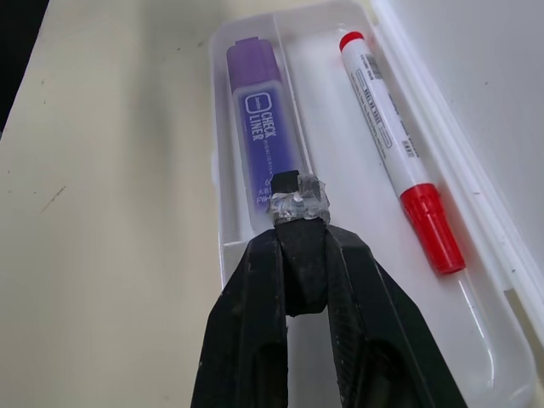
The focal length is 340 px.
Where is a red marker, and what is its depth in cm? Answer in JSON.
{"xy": [395, 144], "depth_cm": 14.6}
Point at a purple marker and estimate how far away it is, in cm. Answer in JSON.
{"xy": [264, 119], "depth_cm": 14.7}
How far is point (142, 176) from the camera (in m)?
0.19
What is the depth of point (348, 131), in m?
0.17
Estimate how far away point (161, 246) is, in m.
0.17
